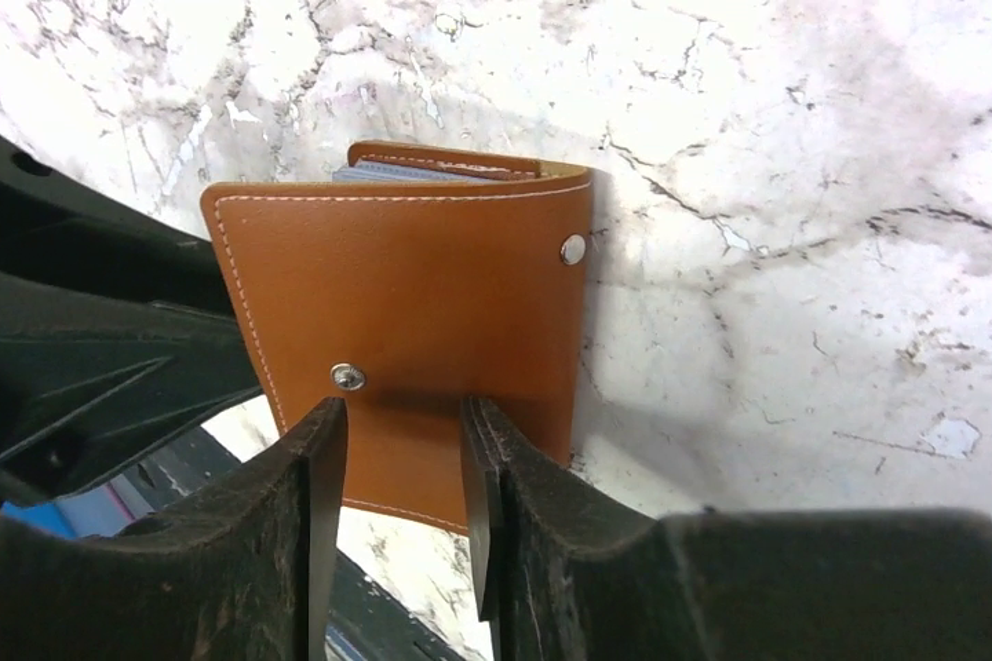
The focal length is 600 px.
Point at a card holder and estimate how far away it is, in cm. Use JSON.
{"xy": [405, 281], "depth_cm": 12.9}
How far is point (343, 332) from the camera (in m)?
0.140
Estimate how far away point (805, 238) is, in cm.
10.6
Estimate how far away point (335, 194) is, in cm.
12.1
